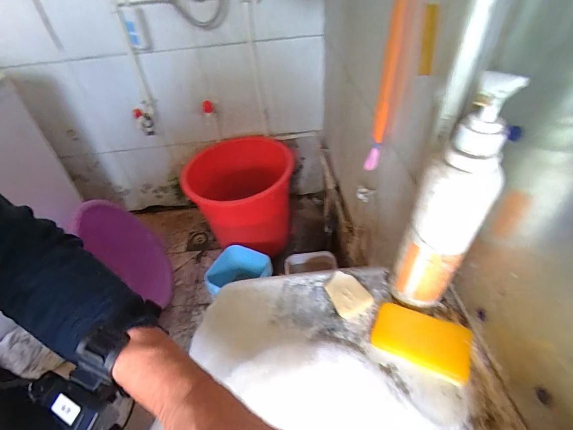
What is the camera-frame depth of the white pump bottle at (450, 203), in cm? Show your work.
Edge pixels: (524, 76), (397, 300)
Physical size across the view: about 25.9 cm
Size in pixels = sqrt((524 - 397)^2 + (300 - 76)^2) = 257 px
Focal length: about 310 px
Distance from the camera = focal length * physical size / size in pixels = 310 * 25.9 / 257 = 31.2 cm
